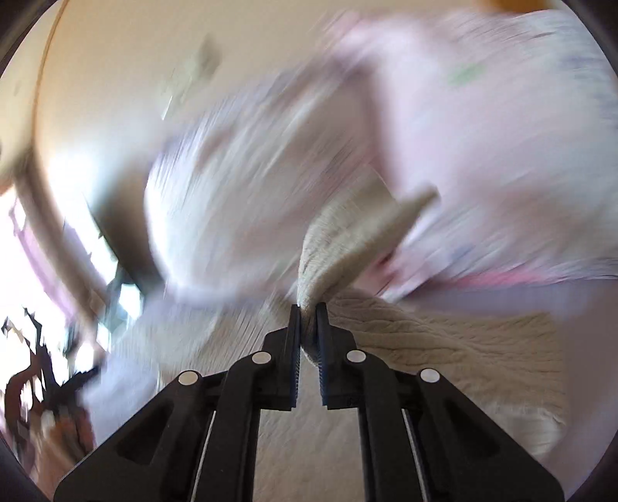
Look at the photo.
Q1. Let me know the depth of the spot at (245, 188).
a) 18 centimetres
b) 12 centimetres
c) 29 centimetres
A1. c)

Q2. The spot at (462, 233) or the spot at (262, 106), which one's closer?
a) the spot at (462, 233)
b) the spot at (262, 106)
A2. a)

Q3. I'd like the distance from the camera to the spot at (382, 127).
a) 6 centimetres
b) 24 centimetres
c) 3 centimetres
d) 12 centimetres
A3. b)

Q4. Is the spot at (209, 350) or is the spot at (382, 104) the farther one from the camera?
a) the spot at (209, 350)
b) the spot at (382, 104)
A4. a)

